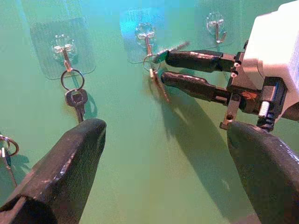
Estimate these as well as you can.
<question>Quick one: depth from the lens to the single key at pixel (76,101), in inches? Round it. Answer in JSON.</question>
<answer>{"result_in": 8}</answer>
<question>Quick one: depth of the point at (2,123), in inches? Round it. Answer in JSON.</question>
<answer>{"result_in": 7}</answer>
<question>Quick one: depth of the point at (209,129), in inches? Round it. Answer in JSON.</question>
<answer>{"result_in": 10}</answer>
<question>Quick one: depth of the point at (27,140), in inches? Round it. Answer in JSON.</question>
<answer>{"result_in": 8}</answer>
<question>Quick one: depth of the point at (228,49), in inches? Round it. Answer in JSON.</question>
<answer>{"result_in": 10}</answer>
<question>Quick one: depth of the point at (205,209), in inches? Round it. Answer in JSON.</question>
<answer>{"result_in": 12}</answer>
